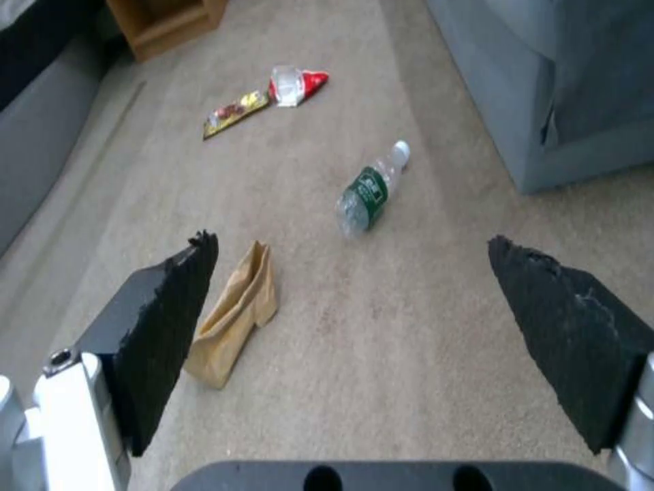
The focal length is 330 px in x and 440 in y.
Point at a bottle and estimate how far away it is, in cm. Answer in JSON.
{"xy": [360, 205], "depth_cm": 53.4}
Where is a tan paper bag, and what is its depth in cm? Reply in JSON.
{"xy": [246, 304], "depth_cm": 51.6}
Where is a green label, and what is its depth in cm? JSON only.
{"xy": [371, 188], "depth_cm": 54.3}
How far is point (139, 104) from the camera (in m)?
1.233
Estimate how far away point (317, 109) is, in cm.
83.3
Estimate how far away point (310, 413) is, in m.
0.435
